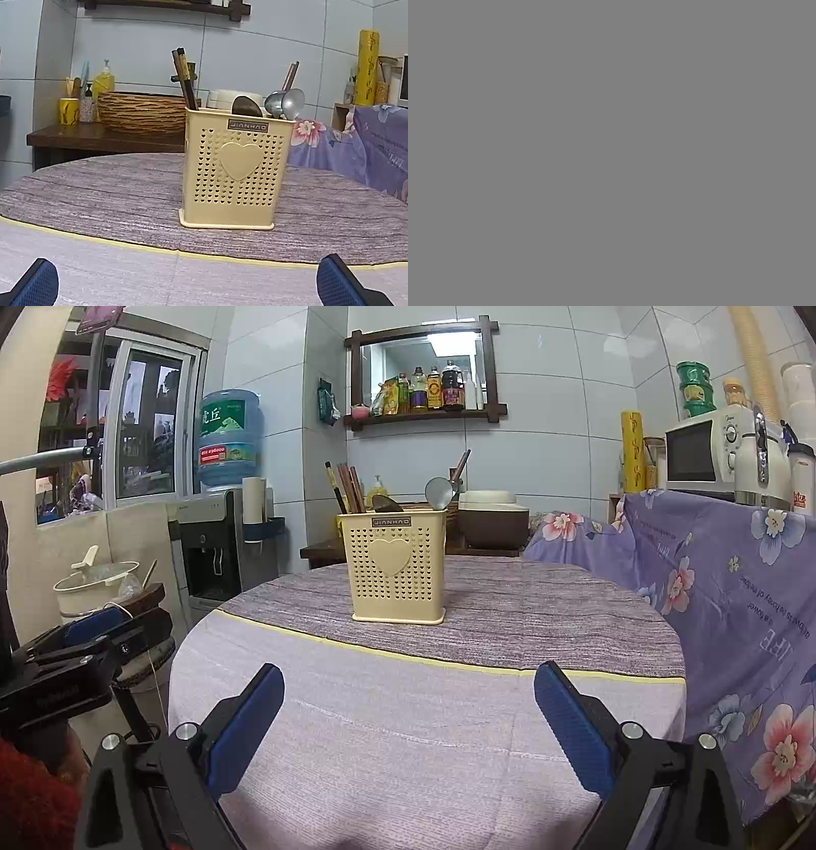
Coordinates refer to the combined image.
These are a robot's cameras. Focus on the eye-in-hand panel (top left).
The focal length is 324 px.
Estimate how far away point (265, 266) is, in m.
0.34
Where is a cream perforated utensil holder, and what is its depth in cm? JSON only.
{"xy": [231, 170], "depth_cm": 41.1}
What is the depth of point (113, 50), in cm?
136.7
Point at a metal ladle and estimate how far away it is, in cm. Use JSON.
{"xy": [285, 102], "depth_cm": 44.8}
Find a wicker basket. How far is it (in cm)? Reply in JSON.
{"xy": [142, 110], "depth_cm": 101.6}
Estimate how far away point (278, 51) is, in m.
1.41
